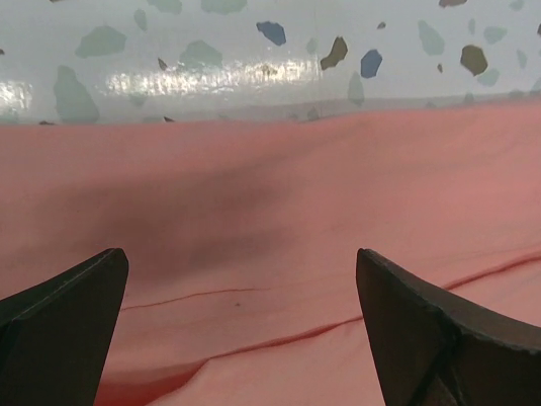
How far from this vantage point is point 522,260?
277mm

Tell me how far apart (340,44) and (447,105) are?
0.256 feet

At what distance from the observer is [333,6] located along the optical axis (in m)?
0.194

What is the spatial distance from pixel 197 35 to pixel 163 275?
0.374ft

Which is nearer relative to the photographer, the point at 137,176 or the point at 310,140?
the point at 137,176

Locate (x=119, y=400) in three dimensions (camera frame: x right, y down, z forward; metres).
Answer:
(-0.075, 0.098, 0.195)

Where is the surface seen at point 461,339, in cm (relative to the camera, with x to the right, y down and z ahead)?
(3.6, 2.5, 7.4)

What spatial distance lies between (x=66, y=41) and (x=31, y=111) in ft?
0.107

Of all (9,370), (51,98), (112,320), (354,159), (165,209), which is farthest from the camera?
(354,159)

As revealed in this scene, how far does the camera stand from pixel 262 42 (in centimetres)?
18.6

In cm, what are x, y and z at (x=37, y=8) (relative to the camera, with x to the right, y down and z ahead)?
(-9.3, -7.8, 15.2)

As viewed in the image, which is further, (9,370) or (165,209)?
(165,209)

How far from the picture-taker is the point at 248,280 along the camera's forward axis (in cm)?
20.8

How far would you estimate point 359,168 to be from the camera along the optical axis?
0.218 metres

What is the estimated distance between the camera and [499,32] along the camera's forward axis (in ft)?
0.762

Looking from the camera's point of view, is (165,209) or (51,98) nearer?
(51,98)

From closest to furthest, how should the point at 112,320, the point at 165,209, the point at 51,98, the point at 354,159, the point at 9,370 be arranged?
the point at 9,370
the point at 112,320
the point at 51,98
the point at 165,209
the point at 354,159

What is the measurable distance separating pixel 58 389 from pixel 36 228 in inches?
3.68

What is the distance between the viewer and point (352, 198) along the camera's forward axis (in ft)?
0.721

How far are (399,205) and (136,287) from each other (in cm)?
15.2

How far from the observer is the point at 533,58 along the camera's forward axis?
0.804ft

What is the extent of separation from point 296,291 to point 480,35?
18.2 centimetres

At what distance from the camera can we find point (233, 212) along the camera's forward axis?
198 mm
